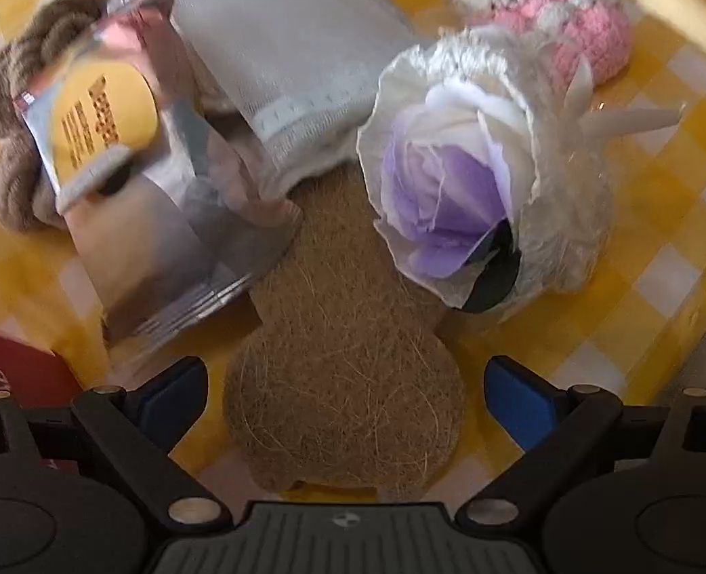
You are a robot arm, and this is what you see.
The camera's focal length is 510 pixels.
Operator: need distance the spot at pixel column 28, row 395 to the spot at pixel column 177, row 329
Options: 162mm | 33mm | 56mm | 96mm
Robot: 56mm
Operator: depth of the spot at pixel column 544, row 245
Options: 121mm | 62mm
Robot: 121mm
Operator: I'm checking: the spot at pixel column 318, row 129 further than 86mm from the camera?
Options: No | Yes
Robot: Yes
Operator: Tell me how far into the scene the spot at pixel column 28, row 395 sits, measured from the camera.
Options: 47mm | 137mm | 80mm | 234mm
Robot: 137mm
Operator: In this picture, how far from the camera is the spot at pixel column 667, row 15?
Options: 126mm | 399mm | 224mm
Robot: 224mm
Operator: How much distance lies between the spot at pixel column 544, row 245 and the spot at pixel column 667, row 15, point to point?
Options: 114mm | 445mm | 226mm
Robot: 226mm
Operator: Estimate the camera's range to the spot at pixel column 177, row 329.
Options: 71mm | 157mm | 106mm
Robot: 157mm
